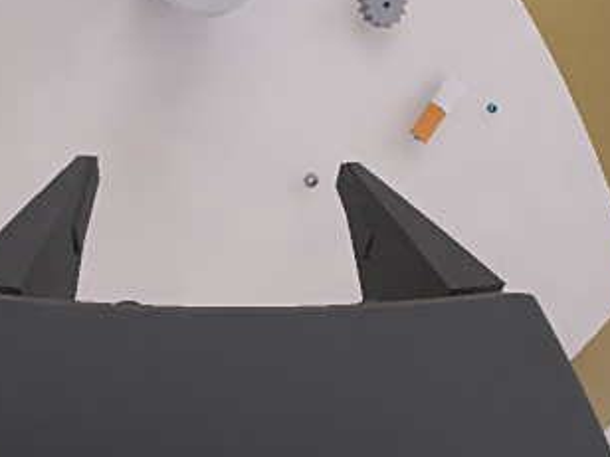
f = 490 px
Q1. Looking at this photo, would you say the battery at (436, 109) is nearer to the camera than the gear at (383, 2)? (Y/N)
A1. N

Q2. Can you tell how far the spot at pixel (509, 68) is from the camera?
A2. 19.1 in

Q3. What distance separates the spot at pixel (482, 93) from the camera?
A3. 19.3 in

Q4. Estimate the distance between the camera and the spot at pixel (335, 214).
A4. 19.8 in

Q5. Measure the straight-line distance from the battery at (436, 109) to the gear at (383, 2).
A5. 4.7 in

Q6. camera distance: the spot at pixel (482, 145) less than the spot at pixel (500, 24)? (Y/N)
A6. N

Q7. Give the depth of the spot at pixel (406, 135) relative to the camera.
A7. 19.0 in

